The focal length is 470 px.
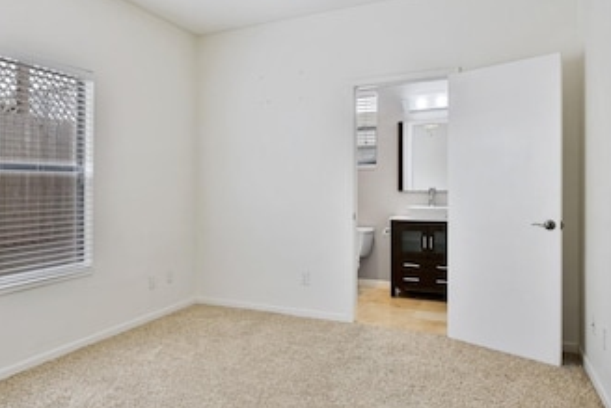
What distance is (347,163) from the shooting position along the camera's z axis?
164 inches

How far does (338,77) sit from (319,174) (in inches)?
33.5

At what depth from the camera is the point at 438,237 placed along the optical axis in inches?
199

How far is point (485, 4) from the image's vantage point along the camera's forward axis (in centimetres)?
374

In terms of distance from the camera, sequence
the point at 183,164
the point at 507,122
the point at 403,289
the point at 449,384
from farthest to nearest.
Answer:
the point at 403,289 > the point at 183,164 > the point at 507,122 > the point at 449,384

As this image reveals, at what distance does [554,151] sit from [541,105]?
12.7 inches

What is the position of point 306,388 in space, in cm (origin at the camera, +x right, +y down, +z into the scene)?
(-2, 106, 277)

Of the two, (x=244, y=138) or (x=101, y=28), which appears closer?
(x=101, y=28)

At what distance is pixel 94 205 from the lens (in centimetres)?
337

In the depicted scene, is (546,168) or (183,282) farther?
(183,282)

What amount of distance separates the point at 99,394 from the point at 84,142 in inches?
70.8

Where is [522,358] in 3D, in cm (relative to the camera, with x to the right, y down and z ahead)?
(140, 103, 344)

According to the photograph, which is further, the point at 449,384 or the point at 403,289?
the point at 403,289

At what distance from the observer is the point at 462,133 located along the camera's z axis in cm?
377

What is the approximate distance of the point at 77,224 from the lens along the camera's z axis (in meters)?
3.27

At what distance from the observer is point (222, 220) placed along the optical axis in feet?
14.9

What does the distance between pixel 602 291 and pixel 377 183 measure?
131 inches

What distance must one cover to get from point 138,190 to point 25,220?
1.10 meters

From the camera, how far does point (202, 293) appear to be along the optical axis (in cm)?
464

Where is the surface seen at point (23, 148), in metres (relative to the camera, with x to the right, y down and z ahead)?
(-1.83, -0.36, 2.81)

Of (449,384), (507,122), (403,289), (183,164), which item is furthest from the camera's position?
(403,289)

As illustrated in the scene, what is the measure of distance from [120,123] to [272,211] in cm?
158

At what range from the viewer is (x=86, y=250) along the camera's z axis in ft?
10.9
